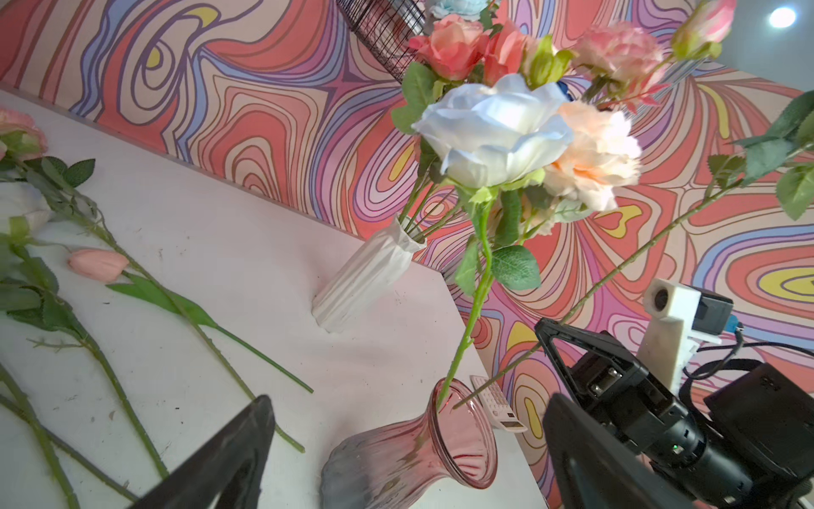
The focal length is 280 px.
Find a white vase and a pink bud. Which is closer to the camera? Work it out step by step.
White vase: pixel (377, 264), depth ≈ 45.4 cm
Pink bud: pixel (97, 264), depth ≈ 32.2 cm
Comparison: 32.2 < 45.4
Closer: pink bud
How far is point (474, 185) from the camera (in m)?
0.17
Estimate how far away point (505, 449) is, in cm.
68.8
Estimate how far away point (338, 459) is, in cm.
36.5
